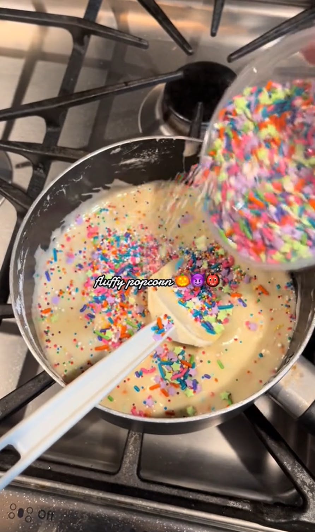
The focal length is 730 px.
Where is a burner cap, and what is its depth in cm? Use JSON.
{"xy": [197, 90], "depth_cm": 61.9}
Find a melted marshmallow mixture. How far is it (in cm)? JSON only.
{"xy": [121, 314], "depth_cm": 61.2}
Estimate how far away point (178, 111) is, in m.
0.619
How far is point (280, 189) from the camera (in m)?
0.511
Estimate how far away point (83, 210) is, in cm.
67.0
